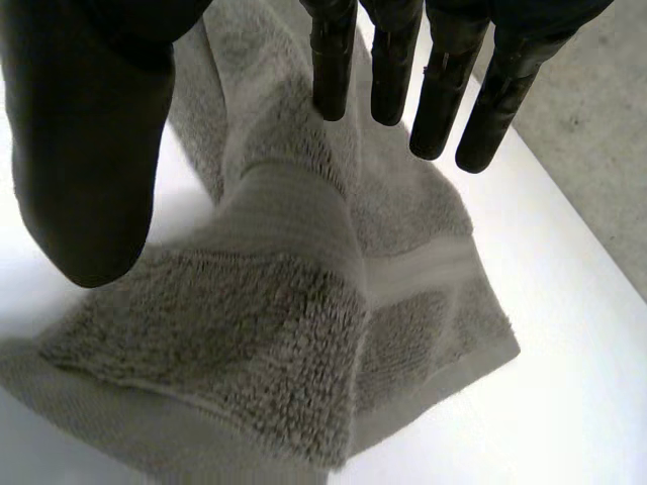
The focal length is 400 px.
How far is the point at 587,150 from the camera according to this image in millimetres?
631

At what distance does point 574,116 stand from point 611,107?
0.156 ft

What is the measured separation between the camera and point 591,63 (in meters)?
0.60

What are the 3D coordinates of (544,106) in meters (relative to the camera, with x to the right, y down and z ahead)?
(0.373, -0.221, 0.657)

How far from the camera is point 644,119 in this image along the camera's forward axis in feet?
1.90

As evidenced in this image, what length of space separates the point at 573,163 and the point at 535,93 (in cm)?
13.2

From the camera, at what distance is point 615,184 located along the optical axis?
617 mm

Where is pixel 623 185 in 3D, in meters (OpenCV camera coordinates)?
(0.470, -0.083, 0.611)

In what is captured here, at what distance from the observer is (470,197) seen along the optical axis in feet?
1.66

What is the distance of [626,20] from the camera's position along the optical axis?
0.57 m

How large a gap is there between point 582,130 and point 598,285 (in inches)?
9.82

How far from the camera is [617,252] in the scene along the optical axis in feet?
2.09

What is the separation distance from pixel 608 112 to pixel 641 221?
176 mm

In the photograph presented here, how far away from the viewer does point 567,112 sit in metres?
0.64

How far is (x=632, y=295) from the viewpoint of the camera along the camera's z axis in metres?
0.60

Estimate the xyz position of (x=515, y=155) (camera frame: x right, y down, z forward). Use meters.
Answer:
(0.319, -0.138, 0.648)
